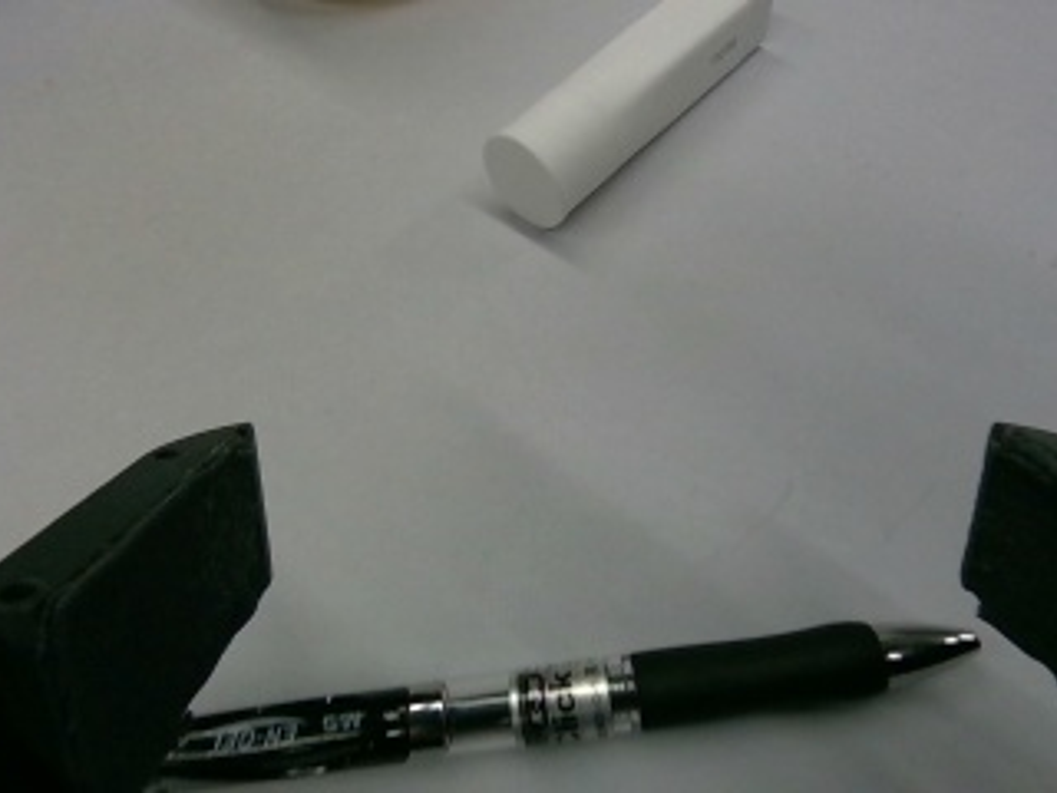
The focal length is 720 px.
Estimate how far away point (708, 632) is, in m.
0.123
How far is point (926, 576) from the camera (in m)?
0.124
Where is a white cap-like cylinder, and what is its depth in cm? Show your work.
Pixel: (599, 117)
Opposite edges: (597, 57), (663, 132)
Span in pixels = sqrt((663 - 597)^2 + (132 - 57)^2) = 100 px
True span ≈ 2.4 cm
Depth = focal length * true span / span in pixels = 720 * 2.4 / 100 = 17.3 cm
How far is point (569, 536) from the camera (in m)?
0.134
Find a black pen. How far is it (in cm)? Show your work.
Pixel: (586, 702)
Opposite edges: (565, 666), (576, 741)
Span in pixels = sqrt((576 - 565)^2 + (741 - 666)^2) = 76 px
True span ≈ 1.1 cm
Depth = focal length * true span / span in pixels = 720 * 1.1 / 76 = 10.4 cm
